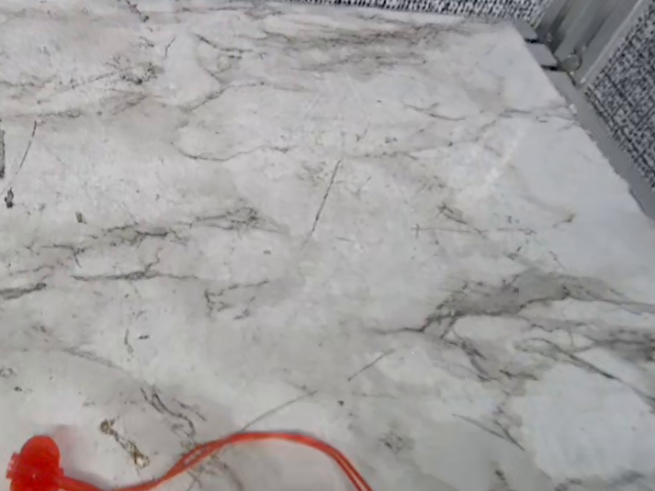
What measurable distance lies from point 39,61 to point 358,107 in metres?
0.163

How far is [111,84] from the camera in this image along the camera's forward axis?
0.302 metres

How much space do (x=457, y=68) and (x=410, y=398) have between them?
8.71 inches

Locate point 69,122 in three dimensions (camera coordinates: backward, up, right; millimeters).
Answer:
(-273, 55, -116)

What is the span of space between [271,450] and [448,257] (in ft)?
0.400

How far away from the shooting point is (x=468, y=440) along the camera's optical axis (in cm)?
22.6

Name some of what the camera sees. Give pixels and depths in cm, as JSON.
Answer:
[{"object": "bulb", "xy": [35, 473], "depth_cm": 14.9}]

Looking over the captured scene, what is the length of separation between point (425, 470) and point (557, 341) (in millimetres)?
84

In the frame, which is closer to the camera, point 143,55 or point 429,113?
point 143,55

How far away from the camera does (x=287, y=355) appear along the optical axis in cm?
22.3

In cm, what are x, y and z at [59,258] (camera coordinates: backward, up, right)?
(-21.7, -0.3, -9.7)

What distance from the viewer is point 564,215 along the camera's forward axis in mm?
330

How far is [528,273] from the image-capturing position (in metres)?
0.295

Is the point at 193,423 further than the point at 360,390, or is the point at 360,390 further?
the point at 360,390

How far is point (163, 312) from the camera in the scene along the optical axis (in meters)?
0.217

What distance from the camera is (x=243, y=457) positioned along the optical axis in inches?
7.51

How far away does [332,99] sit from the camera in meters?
0.345

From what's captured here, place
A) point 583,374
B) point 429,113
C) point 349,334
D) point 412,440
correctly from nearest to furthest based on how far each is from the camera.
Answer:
1. point 412,440
2. point 349,334
3. point 583,374
4. point 429,113
